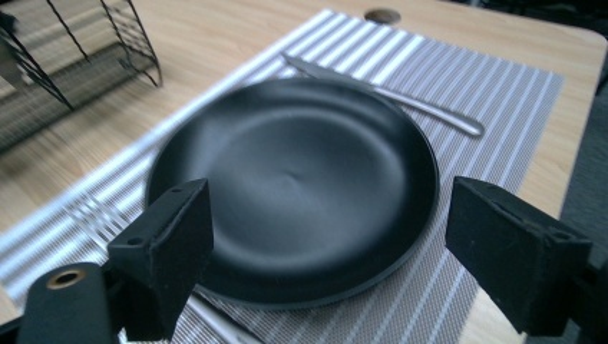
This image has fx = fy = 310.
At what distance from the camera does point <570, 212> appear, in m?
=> 0.940
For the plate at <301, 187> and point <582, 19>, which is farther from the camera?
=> point <582, 19>
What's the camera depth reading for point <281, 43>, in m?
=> 0.392
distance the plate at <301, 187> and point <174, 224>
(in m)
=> 0.177
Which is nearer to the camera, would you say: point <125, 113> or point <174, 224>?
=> point <174, 224>
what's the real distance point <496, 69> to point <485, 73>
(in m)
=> 0.016
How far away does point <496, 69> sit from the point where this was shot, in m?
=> 0.335
